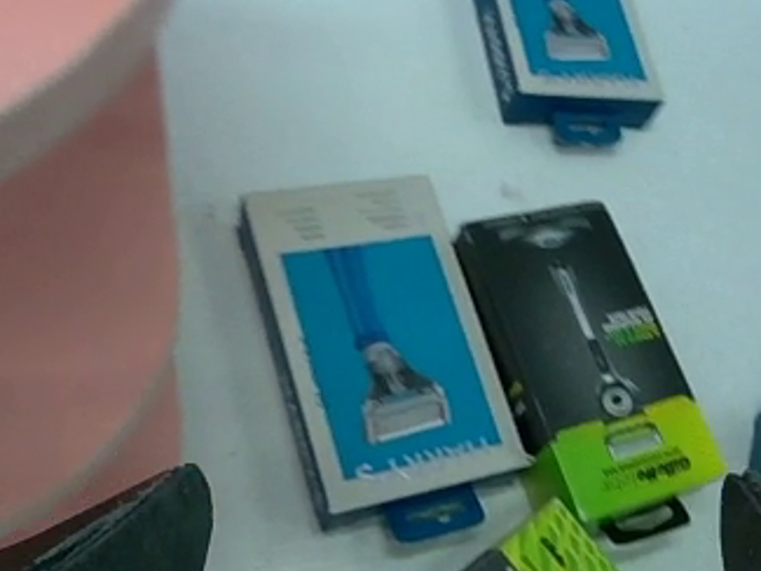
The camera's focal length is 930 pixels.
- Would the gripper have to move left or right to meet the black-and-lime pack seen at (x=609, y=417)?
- right
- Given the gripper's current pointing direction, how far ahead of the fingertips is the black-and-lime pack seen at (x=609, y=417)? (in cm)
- 22.3 centimetres
